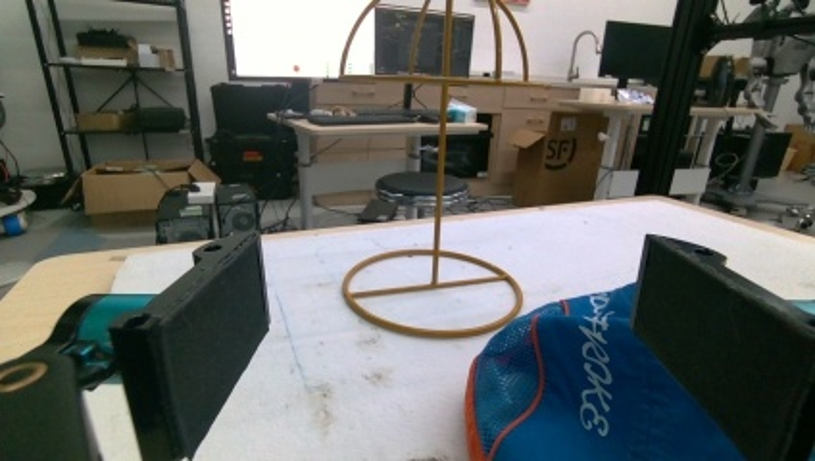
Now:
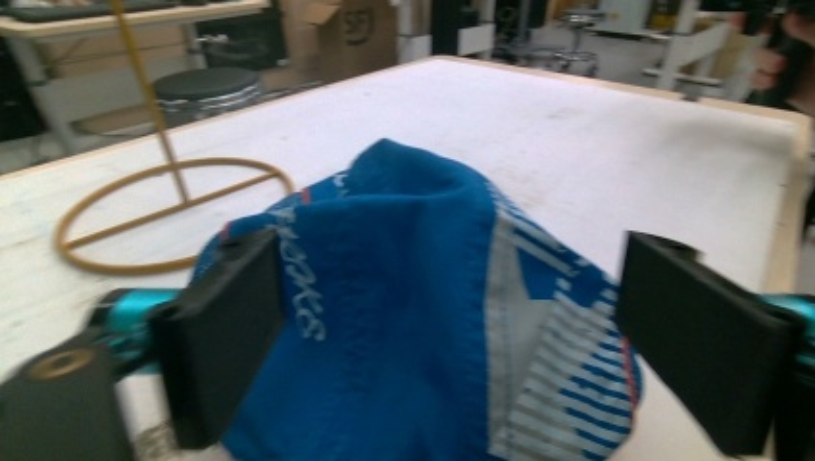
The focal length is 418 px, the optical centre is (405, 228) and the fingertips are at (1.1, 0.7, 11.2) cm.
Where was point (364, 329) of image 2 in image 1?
[659, 438]
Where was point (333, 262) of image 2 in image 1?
[638, 371]
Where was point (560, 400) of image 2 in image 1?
out of view
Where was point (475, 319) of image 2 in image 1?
out of view
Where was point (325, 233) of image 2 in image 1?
[640, 346]
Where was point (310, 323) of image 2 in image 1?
[594, 418]
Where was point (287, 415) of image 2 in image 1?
out of view
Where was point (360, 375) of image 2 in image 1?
out of view
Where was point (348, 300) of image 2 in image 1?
[646, 408]
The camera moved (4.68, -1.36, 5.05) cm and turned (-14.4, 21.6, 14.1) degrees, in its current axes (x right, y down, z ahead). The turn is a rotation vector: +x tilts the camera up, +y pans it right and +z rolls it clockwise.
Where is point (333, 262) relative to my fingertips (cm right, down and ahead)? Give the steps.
Same point in image 1: (638, 371)
Lens distortion: small
Corrected for the turn = (638, 371) rotated by (14.4, -21.6, -14.1) degrees = (467, 217)
Shift in x = 467 - 333 = 134 px
Pixels from centre = 467 - 405 = 62 px
Depth = (focal length · move right - pixels from centre · move ahead) / shift = (418 · 4.68 - 62 · 5.05) / 134 = (1956.24 - 313.1) / 134 = 1643.14 / 134 = 12.3 cm
Right of the camera = (x - centre x) · depth / focal length = (333 - 405) · 12.3 / 418 = -2.1 cm
Down from the camera = (y - centre y) · depth / focal length = (262 - 228) · 12.3 / 418 = 1.0 cm
From the fingertips = (right, down, depth) - fingertips = (-2.1, 1.0, 12.3) - (1.1, 0.7, 11.2) = (-3.2, 0.3, 1.1) cm
Between the fingers? maybe
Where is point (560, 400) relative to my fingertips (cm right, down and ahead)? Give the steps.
Same point in image 1: out of view, so can't triangulate
Estimated depth ≈ 12.1 cm
Right of the camera = (x - centre x) · depth / focal length = (560 - 405) · 12.1 / 418 = 4.5 cm
Down from the camera = (y - centre y) · depth / focal length = (400 - 228) · 12.1 / 418 = 5.0 cm
From the fingertips = (right, down, depth) - fingertips = (4.5, 5.0, 12.1) - (1.1, 0.7, 11.2) = (3.4, 4.3, 0.9) cm
Between the fingers? no
